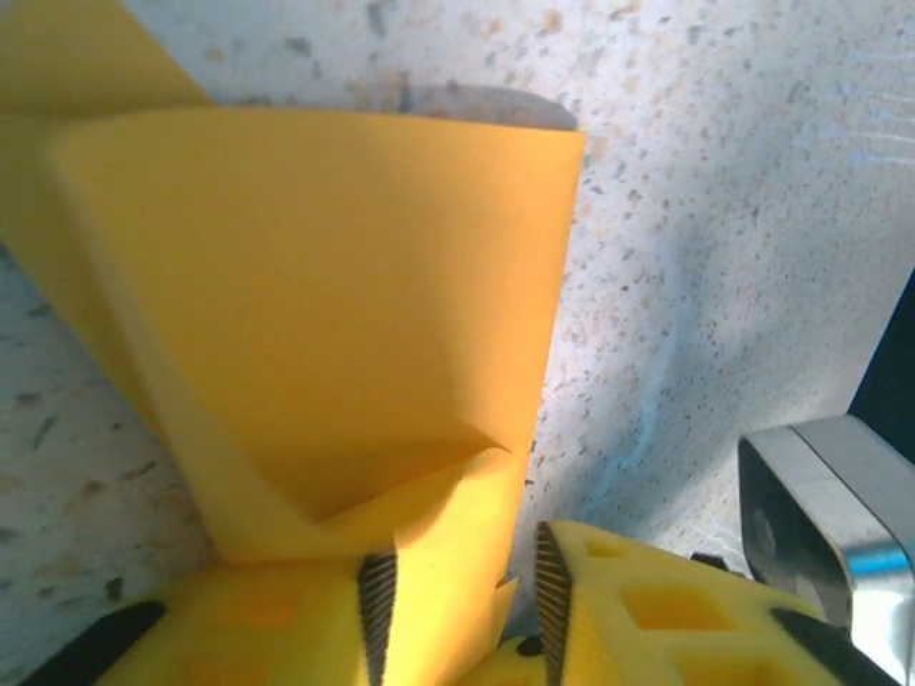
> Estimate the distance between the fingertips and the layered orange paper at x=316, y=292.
roughly 2.0 in
